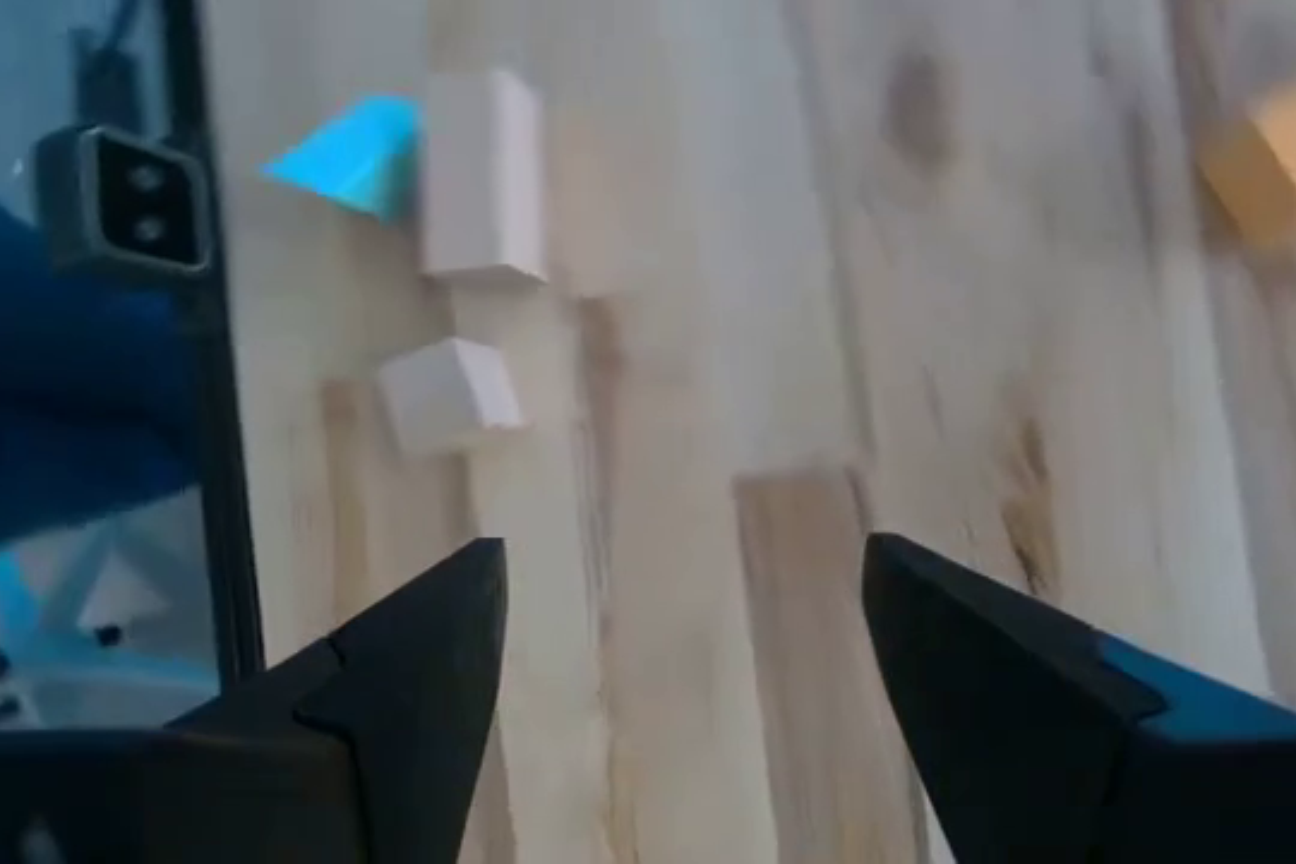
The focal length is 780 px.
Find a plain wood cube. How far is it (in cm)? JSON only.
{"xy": [447, 385], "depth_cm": 24.5}
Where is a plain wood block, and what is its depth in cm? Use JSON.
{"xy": [486, 248], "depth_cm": 23.4}
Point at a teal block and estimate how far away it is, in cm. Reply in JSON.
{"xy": [351, 164], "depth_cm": 24.3}
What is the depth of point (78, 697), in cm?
126.3
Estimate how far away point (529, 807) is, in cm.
26.2
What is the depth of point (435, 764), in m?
0.08
